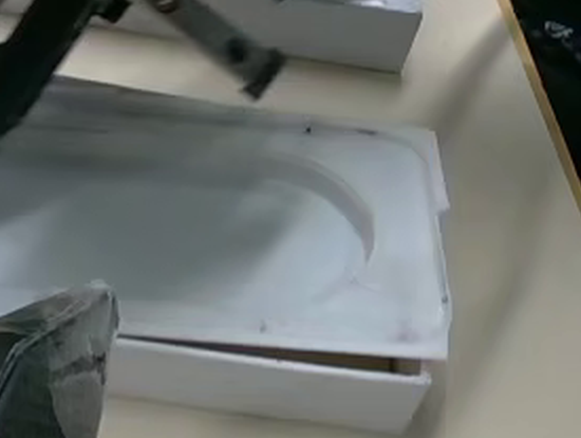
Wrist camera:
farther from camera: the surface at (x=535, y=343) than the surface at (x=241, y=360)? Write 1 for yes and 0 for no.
1
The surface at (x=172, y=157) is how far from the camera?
9.7 inches
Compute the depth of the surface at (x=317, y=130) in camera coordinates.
10.4 inches
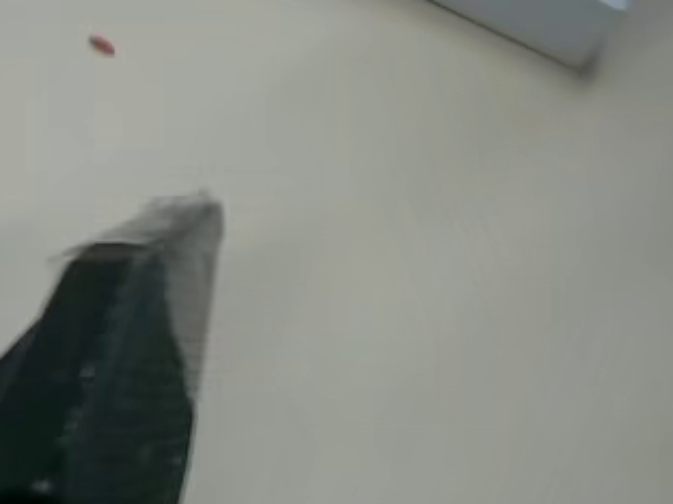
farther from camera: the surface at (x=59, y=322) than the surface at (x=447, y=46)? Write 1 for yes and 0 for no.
0
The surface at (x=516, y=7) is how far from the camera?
9.8 inches
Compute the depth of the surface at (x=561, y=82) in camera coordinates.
10.2 inches
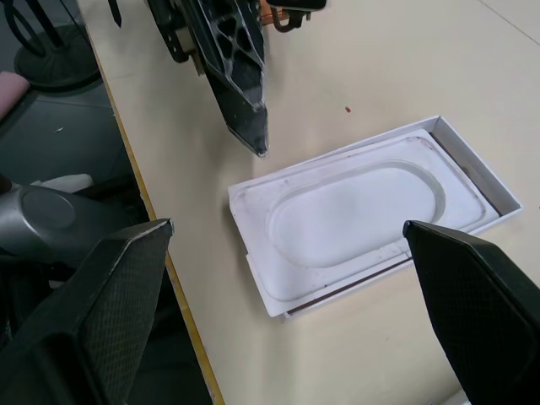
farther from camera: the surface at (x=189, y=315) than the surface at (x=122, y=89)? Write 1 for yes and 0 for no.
0
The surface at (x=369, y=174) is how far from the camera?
10.4 inches
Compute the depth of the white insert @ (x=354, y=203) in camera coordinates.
9.9 inches
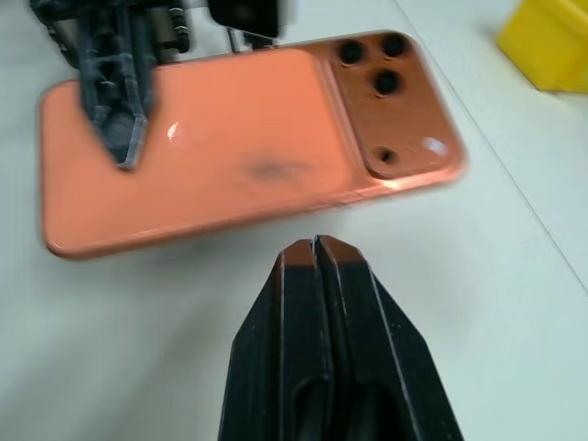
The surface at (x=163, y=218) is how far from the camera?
4.8 inches
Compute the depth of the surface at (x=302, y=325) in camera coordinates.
2.5 inches
